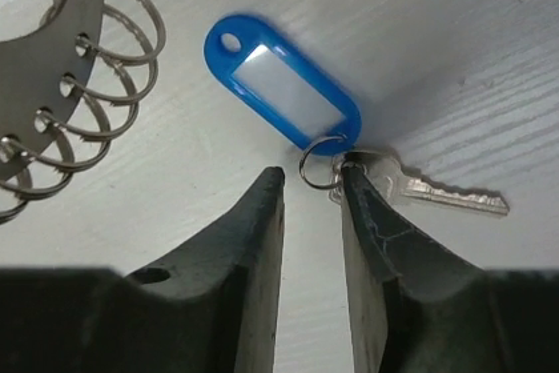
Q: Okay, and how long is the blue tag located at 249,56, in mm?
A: 49 mm
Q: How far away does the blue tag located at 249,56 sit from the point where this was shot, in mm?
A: 135 mm
